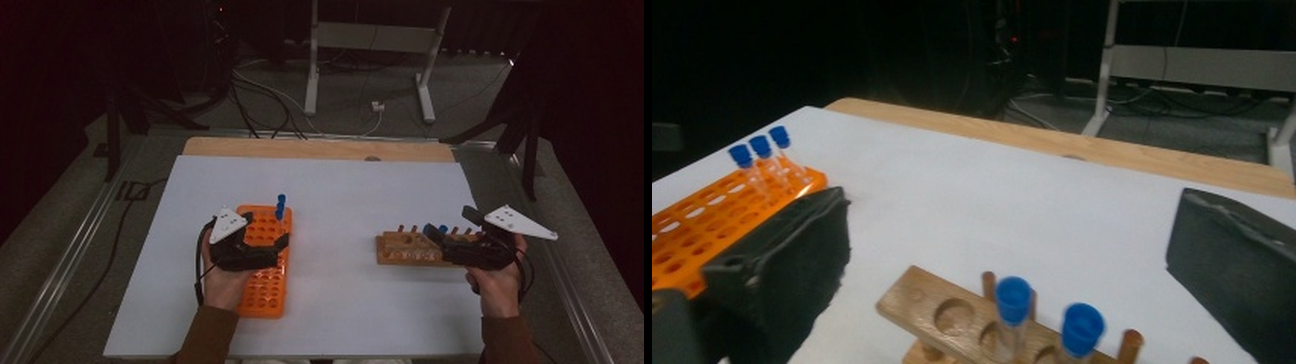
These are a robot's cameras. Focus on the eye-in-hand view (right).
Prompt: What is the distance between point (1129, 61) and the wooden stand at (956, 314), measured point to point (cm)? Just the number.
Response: 167.4

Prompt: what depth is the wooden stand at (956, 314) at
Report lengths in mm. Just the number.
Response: 188

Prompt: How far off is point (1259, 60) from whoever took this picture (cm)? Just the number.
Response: 129.4

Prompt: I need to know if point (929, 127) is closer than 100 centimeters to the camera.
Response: Yep.

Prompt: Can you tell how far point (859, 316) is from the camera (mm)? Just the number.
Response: 284

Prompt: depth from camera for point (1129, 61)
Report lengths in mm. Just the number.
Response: 1544

